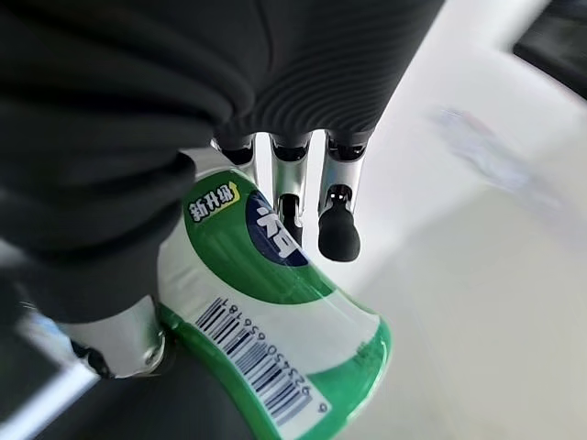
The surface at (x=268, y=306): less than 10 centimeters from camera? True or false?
true
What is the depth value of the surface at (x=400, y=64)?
6.1 centimeters
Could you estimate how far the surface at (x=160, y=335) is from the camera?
7.8 centimeters
